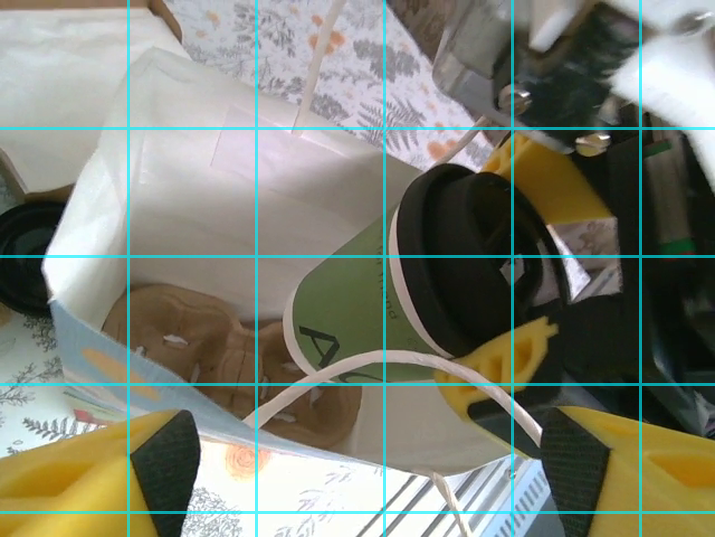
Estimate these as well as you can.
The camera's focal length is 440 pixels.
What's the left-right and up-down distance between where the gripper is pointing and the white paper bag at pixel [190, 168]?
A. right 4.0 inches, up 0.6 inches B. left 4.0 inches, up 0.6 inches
B

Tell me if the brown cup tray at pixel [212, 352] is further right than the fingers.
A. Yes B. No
B

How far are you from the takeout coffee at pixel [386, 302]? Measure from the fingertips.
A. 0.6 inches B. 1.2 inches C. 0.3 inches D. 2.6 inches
D

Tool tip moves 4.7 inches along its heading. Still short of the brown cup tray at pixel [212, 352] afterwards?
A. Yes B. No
A

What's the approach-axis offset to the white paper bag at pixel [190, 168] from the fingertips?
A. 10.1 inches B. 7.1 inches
B

